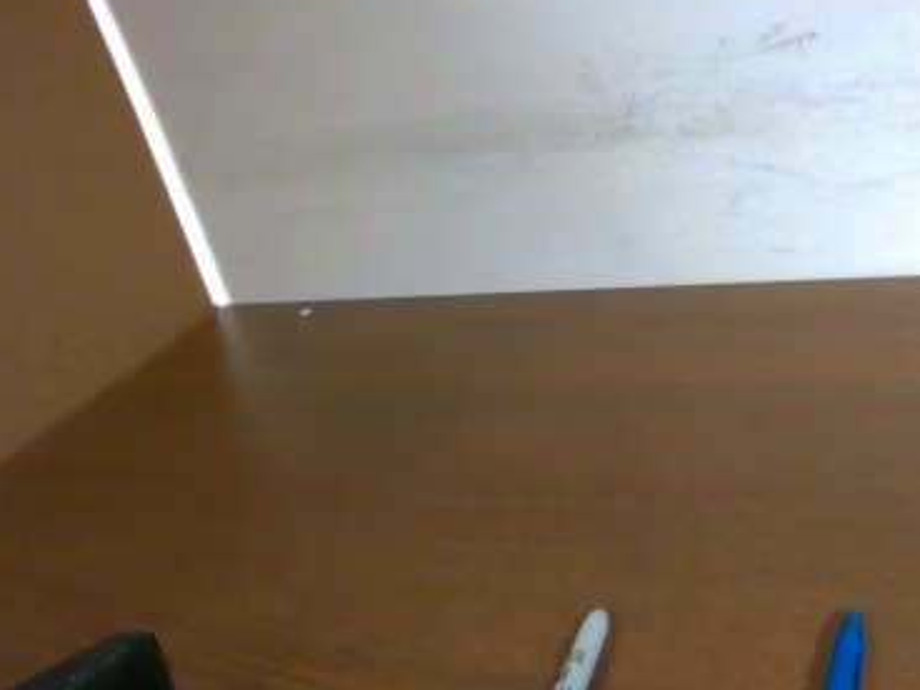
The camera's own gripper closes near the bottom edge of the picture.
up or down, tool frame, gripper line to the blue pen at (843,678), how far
About 0.145 m down.
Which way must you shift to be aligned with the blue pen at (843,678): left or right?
Right, as far as I can tell.
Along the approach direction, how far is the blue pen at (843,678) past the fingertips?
That'd be 0.139 m.
